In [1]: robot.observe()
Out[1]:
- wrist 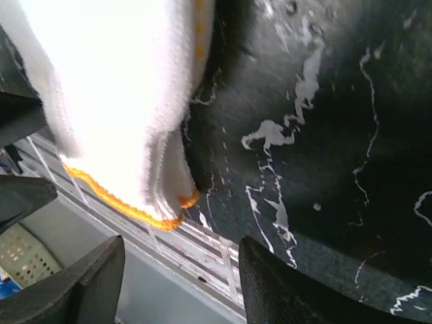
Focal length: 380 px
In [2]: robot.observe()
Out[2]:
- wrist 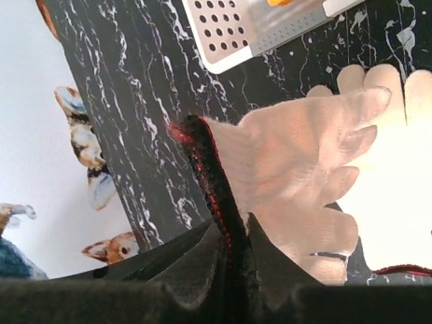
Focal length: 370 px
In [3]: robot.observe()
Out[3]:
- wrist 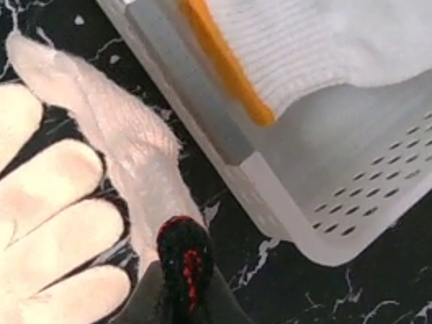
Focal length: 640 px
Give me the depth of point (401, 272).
Its depth is about 389 mm.
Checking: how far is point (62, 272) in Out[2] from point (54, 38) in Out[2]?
roughly 532 mm
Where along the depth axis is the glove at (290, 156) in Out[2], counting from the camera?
The camera is 177 mm from the glove at (290, 156) in Out[2].
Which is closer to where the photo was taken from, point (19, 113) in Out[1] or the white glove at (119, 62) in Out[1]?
The white glove at (119, 62) in Out[1], it seems.
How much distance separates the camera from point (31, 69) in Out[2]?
Around 841 mm.
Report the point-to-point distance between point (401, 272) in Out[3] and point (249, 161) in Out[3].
They're about 166 mm apart.
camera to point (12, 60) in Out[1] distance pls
Maybe 230 mm.
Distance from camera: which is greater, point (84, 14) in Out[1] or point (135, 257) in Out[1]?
The more distant is point (135, 257) in Out[1].
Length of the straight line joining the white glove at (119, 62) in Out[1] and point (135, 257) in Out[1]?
Estimated: 243 mm.
